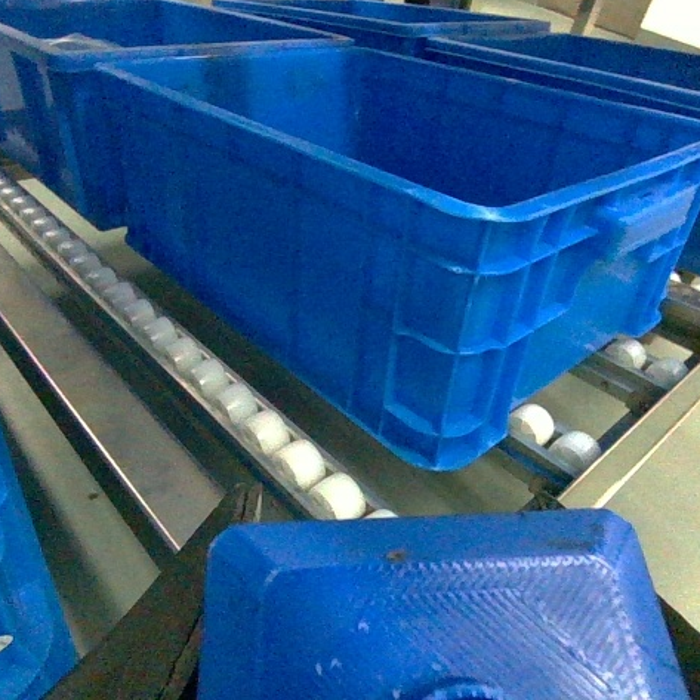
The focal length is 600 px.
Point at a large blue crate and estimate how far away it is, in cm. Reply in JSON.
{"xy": [431, 259], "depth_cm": 29.4}
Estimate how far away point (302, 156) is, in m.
0.334
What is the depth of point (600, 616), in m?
0.068
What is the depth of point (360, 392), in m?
0.380
